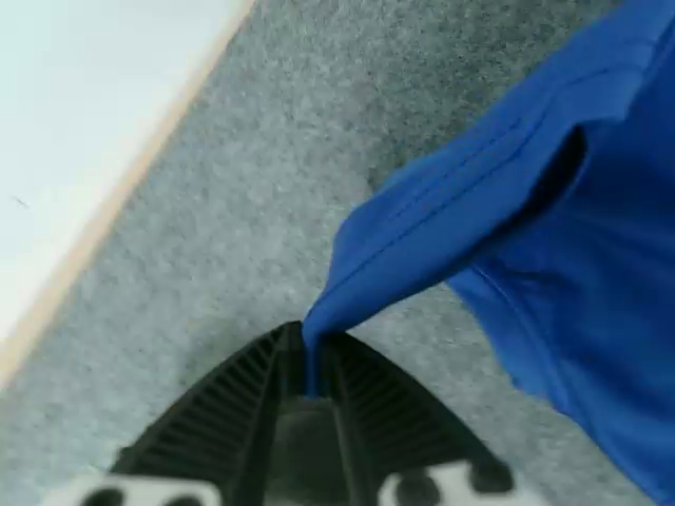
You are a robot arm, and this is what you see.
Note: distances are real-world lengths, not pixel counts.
Operator: Estimate the distance that separates pixel [111, 297] and pixel [73, 401].
Robot: approx. 91mm
Operator: Tell me the distance between pixel [515, 410] and pixel [434, 448].
Robot: approx. 173mm
Operator: Camera-to-pixel [199, 377] range?
Robot: approx. 319mm
Operator: Which is nearest the camera out of pixel [551, 238] and pixel [73, 401]?
Robot: pixel [551, 238]
Operator: Can you estimate how far pixel [199, 377] is from pixel [161, 313]?
Robot: approx. 53mm
Operator: distance camera pixel [111, 297]
Robot: approx. 353mm
Operator: Do you think pixel [161, 313] or pixel [515, 410] is closer to the camera?
Robot: pixel [515, 410]
Operator: I need to know: is pixel [434, 448] over 200mm from the camera? Reply YES or NO.
Robot: NO
